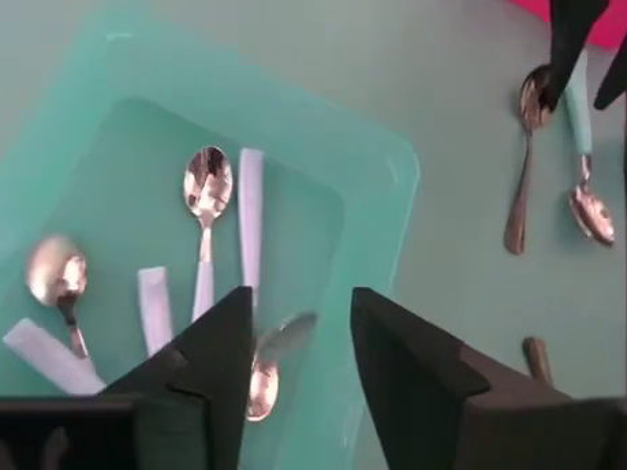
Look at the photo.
If the pale blue spoon handle near (574, 105) shifted slightly right in the frame, would the horizontal distance between the pale blue spoon handle near (574, 105) and the pale-handled spoon near (209, 170) shrink?
No
Compared with the left side of the image, does the right side show less or more of the pale blue spoon handle near (574, 105)?
More
If the pale-handled spoon near (209, 170) were moved to the opposite side of the gripper, would it then be to the left of the gripper from the camera's view?
No
